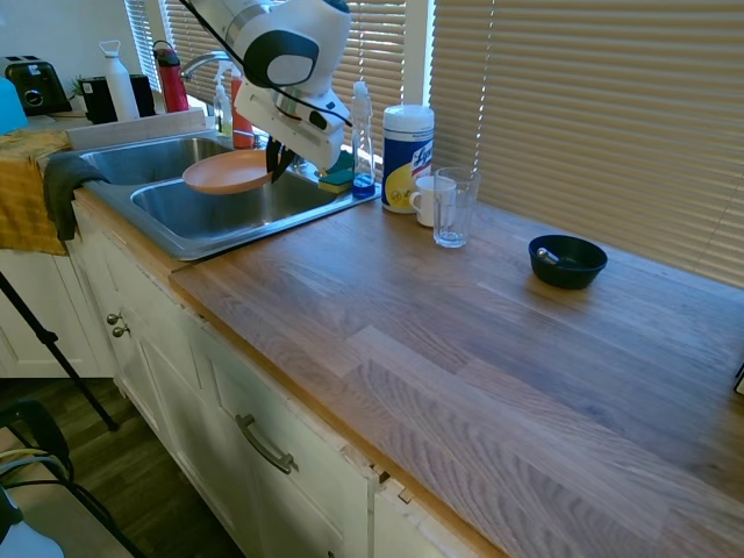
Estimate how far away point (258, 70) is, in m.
0.587
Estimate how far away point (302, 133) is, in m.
0.748
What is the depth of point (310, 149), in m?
0.759
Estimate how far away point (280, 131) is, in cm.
76.5
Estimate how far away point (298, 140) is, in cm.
76.0
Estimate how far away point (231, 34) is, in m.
0.575
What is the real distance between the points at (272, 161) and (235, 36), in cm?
26.4
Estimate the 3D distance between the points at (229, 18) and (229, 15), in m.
0.004
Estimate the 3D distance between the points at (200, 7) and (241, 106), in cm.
17.9
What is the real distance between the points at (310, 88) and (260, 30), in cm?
12.9
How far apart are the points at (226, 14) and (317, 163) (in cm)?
25.4
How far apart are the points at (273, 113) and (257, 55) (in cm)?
18.0
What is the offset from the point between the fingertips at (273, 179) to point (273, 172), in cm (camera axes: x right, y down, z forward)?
0.5, -0.7, -2.5
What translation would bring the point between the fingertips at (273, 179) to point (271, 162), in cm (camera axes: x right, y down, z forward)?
0.4, -2.3, -3.7
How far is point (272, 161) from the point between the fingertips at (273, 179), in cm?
4.7
